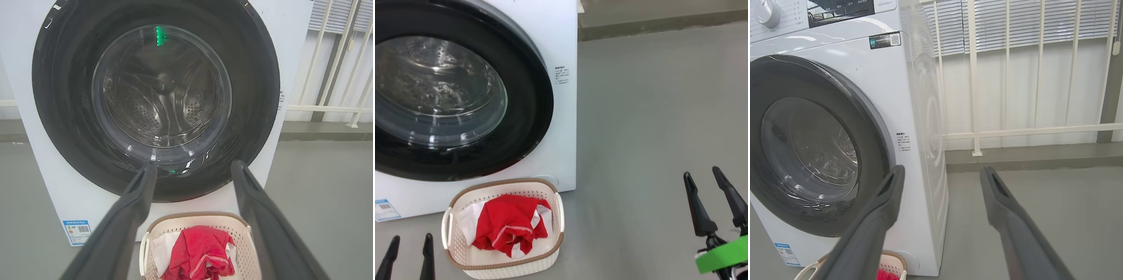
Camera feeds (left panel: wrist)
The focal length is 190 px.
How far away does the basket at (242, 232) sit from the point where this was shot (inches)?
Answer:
The basket at (242, 232) sits about 20.8 in away.
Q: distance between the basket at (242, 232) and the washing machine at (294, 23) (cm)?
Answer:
I'd say 52.7 cm.
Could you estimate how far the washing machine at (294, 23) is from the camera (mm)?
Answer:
Estimated at 359 mm.
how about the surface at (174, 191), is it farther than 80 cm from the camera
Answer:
no
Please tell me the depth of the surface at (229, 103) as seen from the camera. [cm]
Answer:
Maybe 42.3 cm.
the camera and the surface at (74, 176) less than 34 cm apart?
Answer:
no
